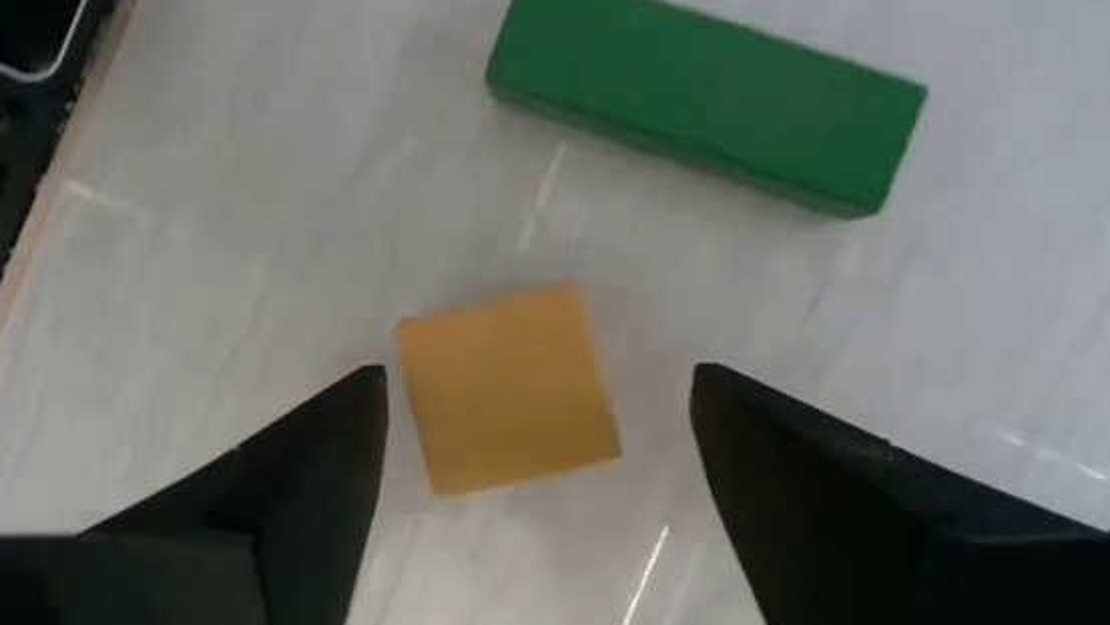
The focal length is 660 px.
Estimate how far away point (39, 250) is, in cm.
13.8
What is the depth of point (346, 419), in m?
0.082
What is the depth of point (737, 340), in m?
0.123
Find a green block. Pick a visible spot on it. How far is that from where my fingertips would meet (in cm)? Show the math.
Where the fingertips would meet: at (556, 399), depth ≈ 10.9 cm
Green block: at (727, 99), depth ≈ 11.0 cm
Forward = object depth - fingertip depth = 11.0 - 10.9 = 0.1 cm
Right of the fingertips ≈ 2.9 cm
Down from the fingertips ≈ -5.0 cm
Distance = sqrt(forward^2 + right^2 + down^2) = sqrt(0.1^2 + 2.9^2 + (-5.0)^2) = 5.8 cm
